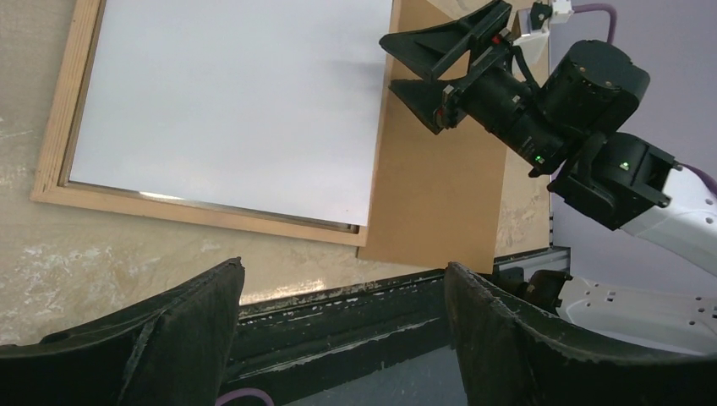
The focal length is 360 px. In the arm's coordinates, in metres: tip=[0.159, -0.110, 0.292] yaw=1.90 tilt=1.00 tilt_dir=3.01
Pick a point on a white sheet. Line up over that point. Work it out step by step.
White sheet: pixel (232, 106)
Spot straight below the gripper: (200, 231)
Error right in the image ≈ 0.030 m
Error up in the image ≈ 0.135 m
Image right, in the arm's axes = (cos(yaw), sin(yaw)) = (cos(1.90), sin(1.90)) = (-0.323, 0.946)
Image up, in the arm's axes = (-sin(yaw), cos(yaw)) = (-0.946, -0.323)
Move = error right · image right + error up · image up = 0.030 · (-0.323, 0.946) + 0.135 · (-0.946, -0.323) = (-0.137, -0.015) m
Target = tip + move = (0.159, -0.110) + (-0.137, -0.015) = (0.022, -0.125) m
Distance to move = √((-0.137)² + (-0.015)²) = 0.138 m
Lined up already (within 0.02 m)? 0.138 ≥ 0.02, so no
